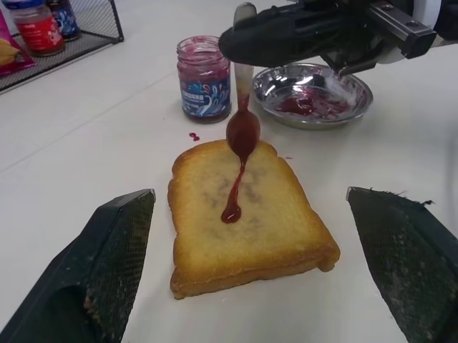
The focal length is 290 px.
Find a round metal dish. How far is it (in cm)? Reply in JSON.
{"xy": [275, 85], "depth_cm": 36.3}
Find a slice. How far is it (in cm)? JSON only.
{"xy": [279, 239], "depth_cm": 19.2}
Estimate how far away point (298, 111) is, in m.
0.335
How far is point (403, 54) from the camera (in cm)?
15.0
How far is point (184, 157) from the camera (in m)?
0.257
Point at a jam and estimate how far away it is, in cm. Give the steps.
Pixel: (204, 69)
Opposite edges: (202, 35), (206, 122)
Size in pixels = sqrt((206 - 202)^2 + (122 - 35)^2) = 87 px
Physical size: about 9.0 cm
Distance from the camera = focal length * physical size / size in pixels = 290 * 9.0 / 87 = 30.0 cm
